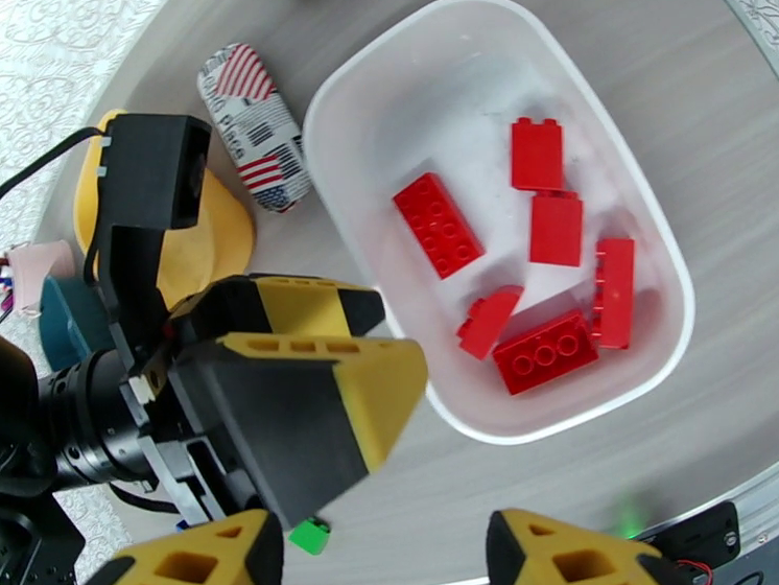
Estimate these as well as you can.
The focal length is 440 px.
From where the fingers are now, what move reaches the small green brick at 311,534? Give all three directions. Measure in inches.
=> left: 3.2 inches, down: 11.2 inches, forward: 7.5 inches
